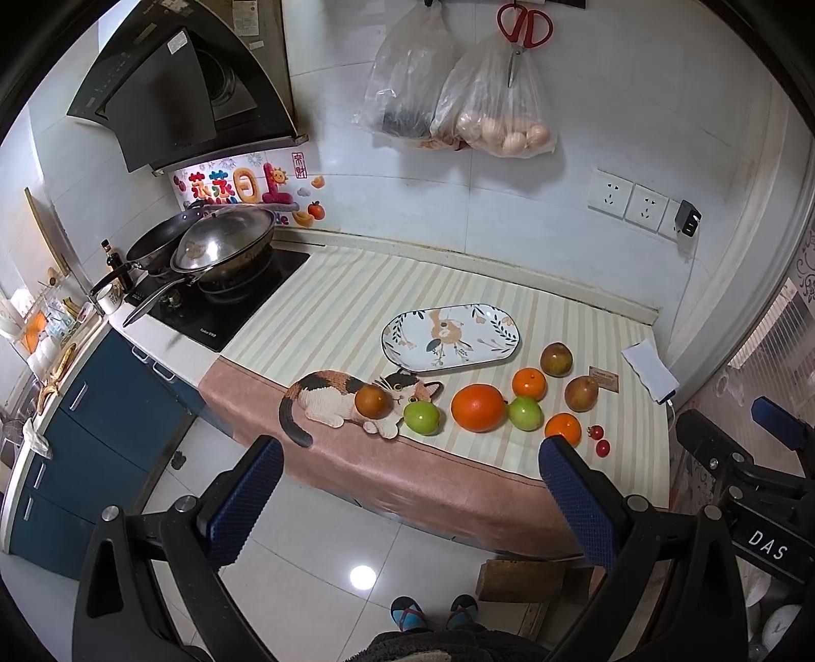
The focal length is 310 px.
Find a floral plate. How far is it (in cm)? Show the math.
Pixel: (434, 338)
Edges: (382, 345), (517, 329)
Size in the image = sqrt((517 - 382)^2 + (345 - 329)^2) = 136 px
True size ≈ 28.0 cm
Depth = focal length * true size / size in the image = 310 * 28.0 / 136 = 63.8 cm
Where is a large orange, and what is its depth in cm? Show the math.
Pixel: (477, 408)
Edges: (451, 408), (506, 408)
Size in the image = 506 - 451 = 55 px
True size ≈ 8.9 cm
Depth = focal length * true size / size in the image = 310 * 8.9 / 55 = 50.2 cm
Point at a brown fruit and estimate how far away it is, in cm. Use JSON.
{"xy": [581, 391], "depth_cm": 48.9}
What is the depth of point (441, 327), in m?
0.65
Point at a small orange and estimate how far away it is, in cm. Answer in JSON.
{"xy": [527, 382], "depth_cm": 51.7}
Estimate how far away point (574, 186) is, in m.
0.53
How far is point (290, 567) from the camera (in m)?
0.93
